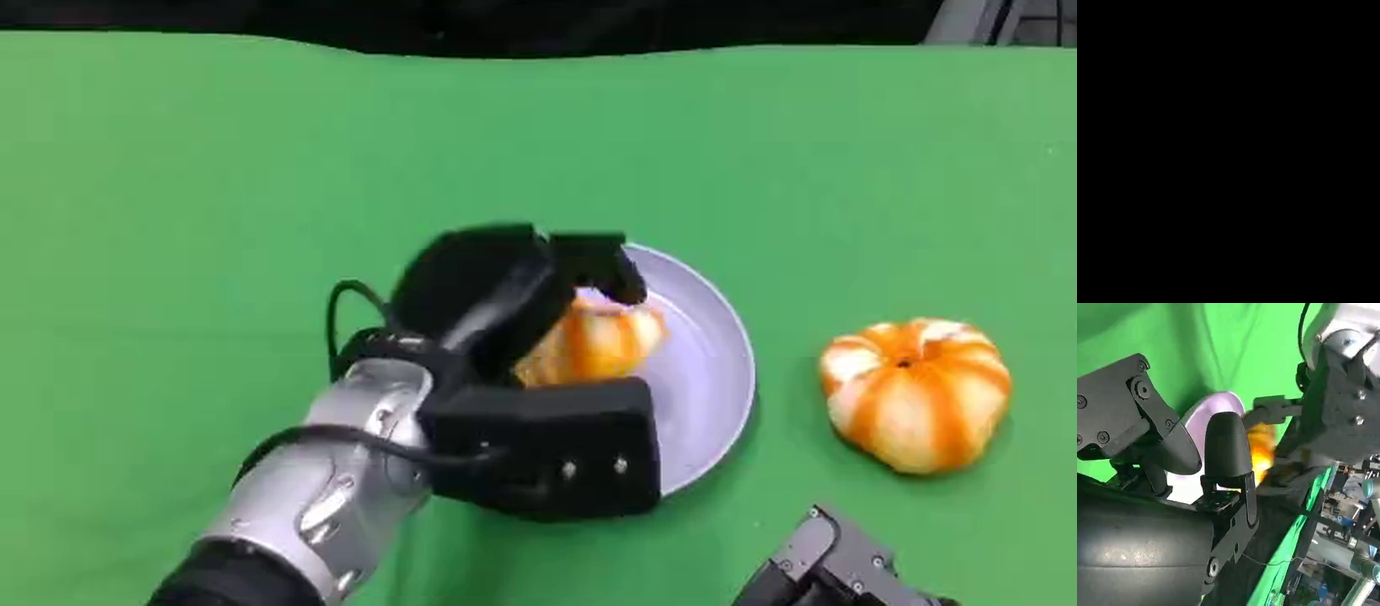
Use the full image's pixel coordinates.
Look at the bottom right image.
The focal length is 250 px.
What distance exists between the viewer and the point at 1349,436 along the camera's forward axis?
182 mm

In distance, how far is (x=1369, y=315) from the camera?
19.8 centimetres

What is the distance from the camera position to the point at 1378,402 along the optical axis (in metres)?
0.187

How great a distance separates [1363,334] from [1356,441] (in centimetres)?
9.4

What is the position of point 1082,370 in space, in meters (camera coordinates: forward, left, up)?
(0.167, 0.103, 0.059)

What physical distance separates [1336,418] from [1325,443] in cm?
2.0

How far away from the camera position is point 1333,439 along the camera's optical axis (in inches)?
7.23

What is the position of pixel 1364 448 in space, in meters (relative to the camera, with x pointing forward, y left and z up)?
(0.187, -0.100, 0.004)

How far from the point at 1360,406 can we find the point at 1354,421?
0.044 ft

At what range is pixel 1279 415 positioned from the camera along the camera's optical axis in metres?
0.232

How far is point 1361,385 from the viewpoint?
0.620 ft

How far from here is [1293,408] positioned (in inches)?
9.04

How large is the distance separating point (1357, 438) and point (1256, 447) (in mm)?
81

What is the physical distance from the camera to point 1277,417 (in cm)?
23.3
